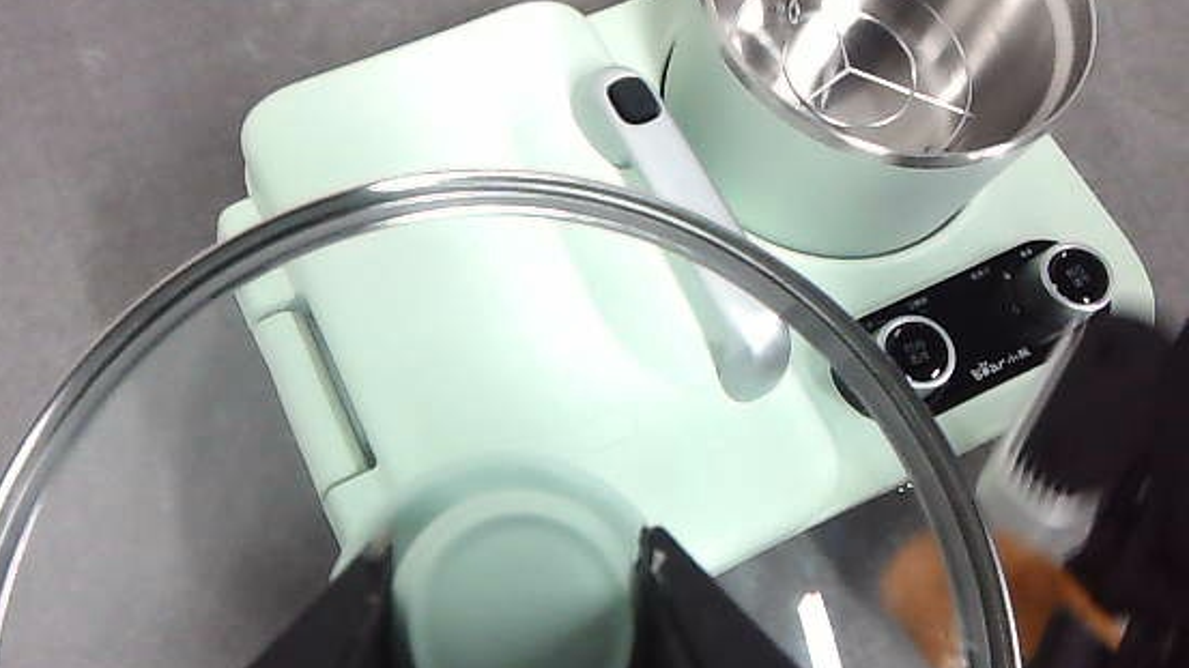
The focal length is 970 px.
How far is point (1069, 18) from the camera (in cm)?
39.4
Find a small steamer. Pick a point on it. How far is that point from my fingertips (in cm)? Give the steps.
Where the fingertips would meet: pixel (524, 568), depth ≈ 12.3 cm
Small steamer: pixel (889, 33), depth ≈ 44.3 cm
Forward = object depth - fingertip depth = 44.3 - 12.3 = 32.0 cm
Right of the fingertips ≈ 16.7 cm
Down from the fingertips ≈ -16.6 cm
Distance = √(forward² + right² + down²) = √(32.0² + 16.7² + (-16.6)²) = 39.7 cm
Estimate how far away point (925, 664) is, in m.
0.43
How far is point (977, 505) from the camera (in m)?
0.16
